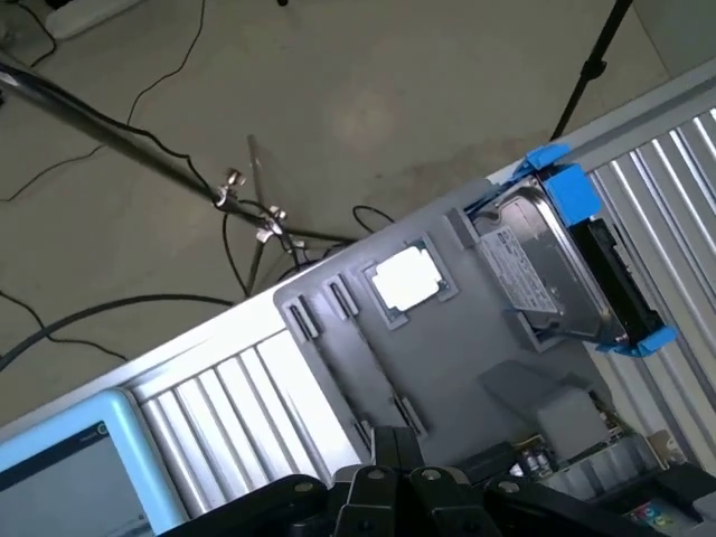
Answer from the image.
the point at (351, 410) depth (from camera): 35.5 centimeters.
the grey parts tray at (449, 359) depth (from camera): 36.2 centimeters.
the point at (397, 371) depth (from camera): 36.2 centimeters.
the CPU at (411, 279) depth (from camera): 35.2 centimeters.
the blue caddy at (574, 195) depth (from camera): 21.4 centimeters.
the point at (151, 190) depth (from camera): 124.4 centimeters.
